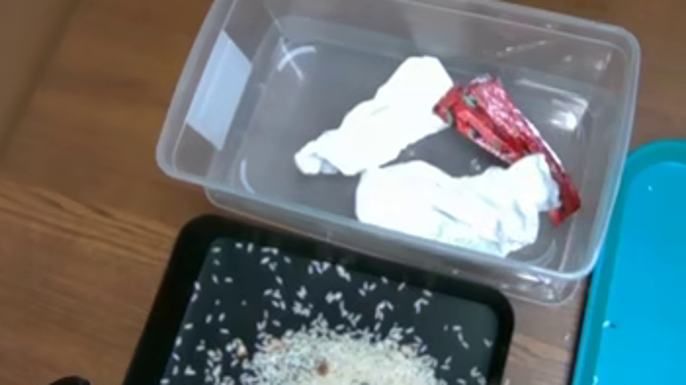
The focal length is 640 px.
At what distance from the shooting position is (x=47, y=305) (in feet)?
1.85

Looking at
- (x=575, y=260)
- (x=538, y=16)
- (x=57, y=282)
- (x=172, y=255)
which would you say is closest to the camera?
(x=538, y=16)

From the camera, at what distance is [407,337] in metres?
0.50

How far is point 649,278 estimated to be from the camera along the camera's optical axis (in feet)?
1.55

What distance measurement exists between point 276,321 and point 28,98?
1.078ft

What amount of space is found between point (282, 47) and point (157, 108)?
12.8 centimetres

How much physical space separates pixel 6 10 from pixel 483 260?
46.7cm

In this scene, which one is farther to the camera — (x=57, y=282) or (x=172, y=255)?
(x=57, y=282)

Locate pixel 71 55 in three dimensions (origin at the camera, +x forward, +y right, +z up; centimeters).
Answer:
(63.5, -25.8, 13.1)

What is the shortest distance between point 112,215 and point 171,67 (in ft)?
0.48

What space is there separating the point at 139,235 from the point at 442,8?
318mm

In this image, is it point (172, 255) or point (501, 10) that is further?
point (172, 255)

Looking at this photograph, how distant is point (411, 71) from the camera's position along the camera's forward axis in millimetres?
532

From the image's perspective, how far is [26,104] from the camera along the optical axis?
0.63 m

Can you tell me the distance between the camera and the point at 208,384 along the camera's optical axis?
0.52m

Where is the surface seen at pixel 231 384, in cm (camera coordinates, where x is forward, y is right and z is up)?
(51.2, -8.6, -15.0)

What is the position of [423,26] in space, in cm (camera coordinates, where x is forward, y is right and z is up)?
(51.2, 6.6, 13.5)

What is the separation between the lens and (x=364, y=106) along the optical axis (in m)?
0.53

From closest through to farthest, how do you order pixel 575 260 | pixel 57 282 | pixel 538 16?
pixel 538 16 → pixel 575 260 → pixel 57 282

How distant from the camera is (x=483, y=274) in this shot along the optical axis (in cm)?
48.1

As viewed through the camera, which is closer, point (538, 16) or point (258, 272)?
point (538, 16)

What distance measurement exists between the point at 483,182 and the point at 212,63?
0.23 m

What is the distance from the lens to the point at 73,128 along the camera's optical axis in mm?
610
